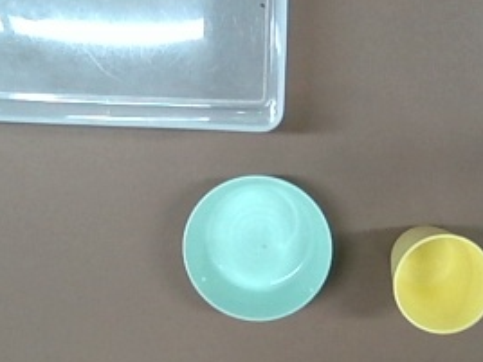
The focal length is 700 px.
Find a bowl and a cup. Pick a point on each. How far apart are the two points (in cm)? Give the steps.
Bowl: at (256, 251), depth ≈ 60.1 cm
Cup: at (444, 283), depth ≈ 57.6 cm
Gap in the image plane ≈ 15.8 cm
Depth gap = 60.1 − 57.6 = 2.5 cm
Straight-line distance = √(gap in the image plane² + depth gap²) = √(15.8² + 2.5²) = 16.0 cm
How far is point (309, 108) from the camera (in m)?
0.579
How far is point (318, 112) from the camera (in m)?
0.579
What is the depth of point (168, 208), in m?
0.594
